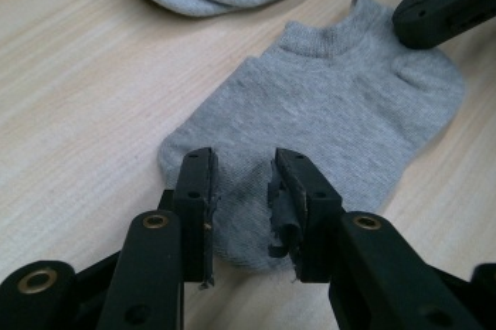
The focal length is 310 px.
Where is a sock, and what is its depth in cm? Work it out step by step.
Location: (345, 98)
Opposite edges: (242, 65), (379, 204)
Span in the image = √((379 − 242)² + (204 − 65)²) = 195 px
Real span ≈ 8.1 cm
Depth = focal length × real span / span in the image = 310 × 8.1 / 195 = 12.9 cm
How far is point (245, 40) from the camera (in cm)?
15.2
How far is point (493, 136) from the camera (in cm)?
14.2
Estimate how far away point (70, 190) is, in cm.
11.3
